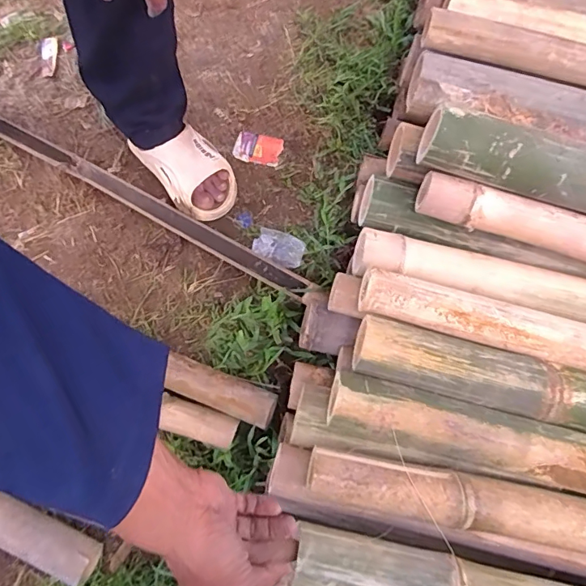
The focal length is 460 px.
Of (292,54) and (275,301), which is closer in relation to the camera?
(275,301)

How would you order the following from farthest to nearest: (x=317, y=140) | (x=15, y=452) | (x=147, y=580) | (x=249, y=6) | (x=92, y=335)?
1. (x=249, y=6)
2. (x=317, y=140)
3. (x=147, y=580)
4. (x=92, y=335)
5. (x=15, y=452)

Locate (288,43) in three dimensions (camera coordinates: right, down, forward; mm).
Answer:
(-10, -514, 908)

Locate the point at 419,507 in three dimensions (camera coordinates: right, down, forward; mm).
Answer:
(121, 205, 475)

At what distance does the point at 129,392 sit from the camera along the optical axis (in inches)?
12.61

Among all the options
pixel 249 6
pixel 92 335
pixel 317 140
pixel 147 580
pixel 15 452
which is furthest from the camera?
pixel 249 6

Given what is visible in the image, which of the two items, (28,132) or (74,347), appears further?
(28,132)

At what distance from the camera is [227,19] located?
954mm

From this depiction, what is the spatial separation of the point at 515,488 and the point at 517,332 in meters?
0.157

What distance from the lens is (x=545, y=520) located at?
1.584ft

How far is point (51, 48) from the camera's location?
35.95 inches

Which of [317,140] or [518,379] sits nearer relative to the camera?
[518,379]

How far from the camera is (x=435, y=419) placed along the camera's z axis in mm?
488

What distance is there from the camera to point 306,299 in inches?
28.59

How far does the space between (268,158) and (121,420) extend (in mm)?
628

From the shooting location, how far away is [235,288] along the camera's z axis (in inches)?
30.47

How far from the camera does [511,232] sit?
550 mm

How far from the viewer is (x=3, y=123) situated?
0.826 m

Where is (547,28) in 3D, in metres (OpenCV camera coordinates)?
(0.341, -0.356, 0.603)

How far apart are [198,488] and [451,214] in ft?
1.296

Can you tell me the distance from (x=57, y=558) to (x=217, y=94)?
780 mm

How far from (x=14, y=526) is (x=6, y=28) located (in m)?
0.967

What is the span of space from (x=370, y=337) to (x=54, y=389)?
0.324 m
